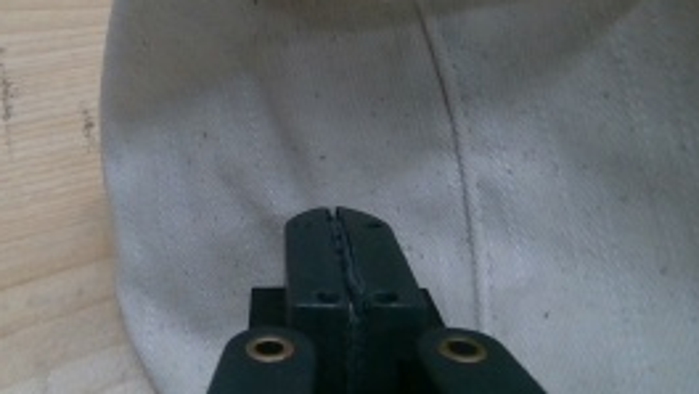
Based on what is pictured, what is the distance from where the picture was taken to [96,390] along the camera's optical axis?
112mm

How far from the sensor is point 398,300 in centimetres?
8.0

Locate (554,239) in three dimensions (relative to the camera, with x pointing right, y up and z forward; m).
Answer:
(0.045, -0.010, 0.134)

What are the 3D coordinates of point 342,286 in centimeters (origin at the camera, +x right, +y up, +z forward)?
(-0.1, -1.3, 8.4)

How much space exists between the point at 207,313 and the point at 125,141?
4.2 cm

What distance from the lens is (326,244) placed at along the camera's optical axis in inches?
3.76

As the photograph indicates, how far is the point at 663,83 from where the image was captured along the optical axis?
0.11 m

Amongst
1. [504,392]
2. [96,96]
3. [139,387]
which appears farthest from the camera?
[96,96]

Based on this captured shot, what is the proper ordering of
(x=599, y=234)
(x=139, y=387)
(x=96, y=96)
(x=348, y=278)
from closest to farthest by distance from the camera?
(x=348, y=278), (x=139, y=387), (x=599, y=234), (x=96, y=96)

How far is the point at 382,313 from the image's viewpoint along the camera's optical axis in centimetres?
7.9

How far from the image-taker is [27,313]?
0.12 m

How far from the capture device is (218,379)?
0.07m

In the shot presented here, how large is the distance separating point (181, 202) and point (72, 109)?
56mm

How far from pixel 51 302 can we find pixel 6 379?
1.9cm

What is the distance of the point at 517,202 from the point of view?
12.7cm

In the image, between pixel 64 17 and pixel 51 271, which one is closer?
pixel 51 271

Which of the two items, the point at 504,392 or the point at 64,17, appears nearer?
the point at 504,392

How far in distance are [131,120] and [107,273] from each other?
35 mm

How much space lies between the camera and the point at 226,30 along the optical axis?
0.374 ft

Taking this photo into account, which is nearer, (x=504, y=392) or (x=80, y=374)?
(x=504, y=392)

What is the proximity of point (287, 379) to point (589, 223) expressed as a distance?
0.09 m

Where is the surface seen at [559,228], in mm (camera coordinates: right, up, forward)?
(45, -7, 131)

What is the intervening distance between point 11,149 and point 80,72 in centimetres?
3.1
